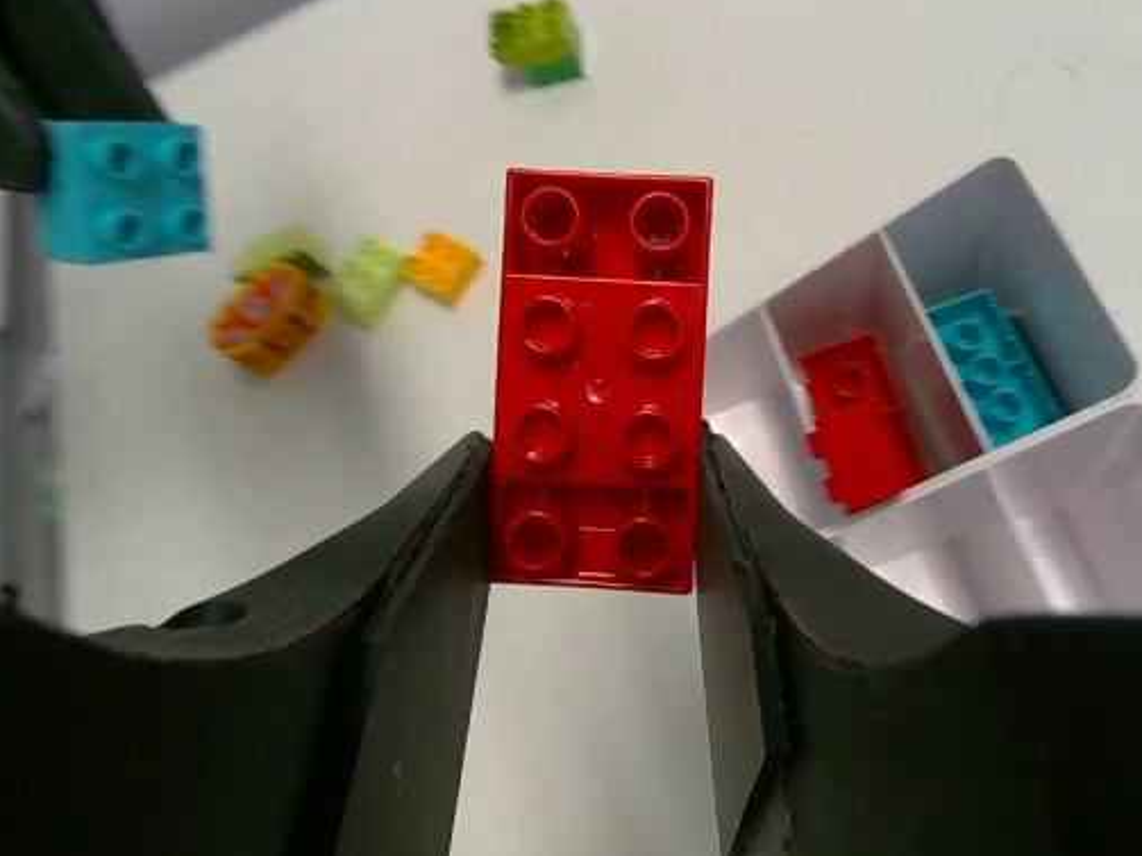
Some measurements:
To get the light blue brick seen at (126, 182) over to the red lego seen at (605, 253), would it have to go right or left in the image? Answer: Right.
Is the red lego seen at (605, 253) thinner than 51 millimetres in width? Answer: Yes.
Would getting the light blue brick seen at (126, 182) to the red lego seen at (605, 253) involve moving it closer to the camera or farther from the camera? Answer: Closer.
